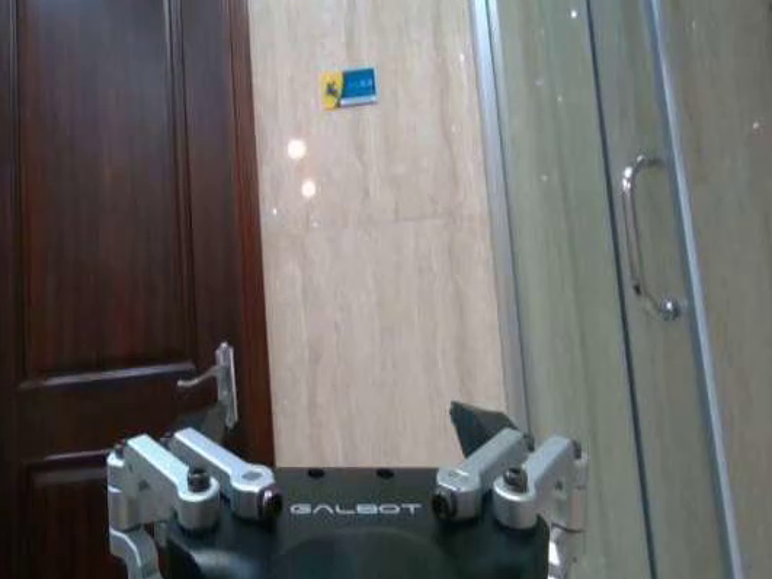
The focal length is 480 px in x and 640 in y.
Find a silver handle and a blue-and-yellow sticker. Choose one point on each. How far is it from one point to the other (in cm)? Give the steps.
Silver handle: at (665, 309), depth ~ 59.2 cm
Blue-and-yellow sticker: at (351, 88), depth ~ 109.7 cm
Gap in the image plane ~ 49.4 cm
Depth gap = 109.7 - 59.2 = 50.5 cm
Straight-line distance = sqrt(gap in the image plane**2 + depth gap**2) = sqrt(49.4**2 + 50.5**2) = 70.6 cm
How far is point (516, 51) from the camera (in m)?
1.021
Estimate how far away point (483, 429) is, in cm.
16.4
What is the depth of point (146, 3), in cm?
122.9
